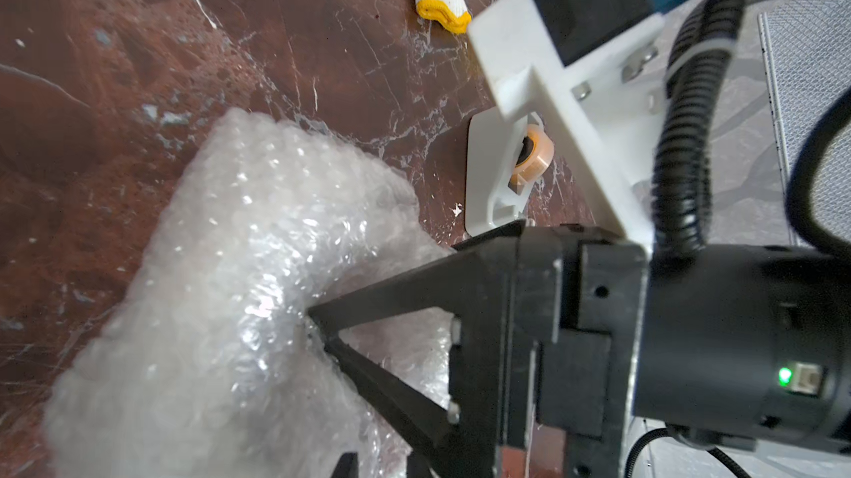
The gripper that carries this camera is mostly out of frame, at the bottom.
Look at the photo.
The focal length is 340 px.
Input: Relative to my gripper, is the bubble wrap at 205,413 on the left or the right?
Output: Left.
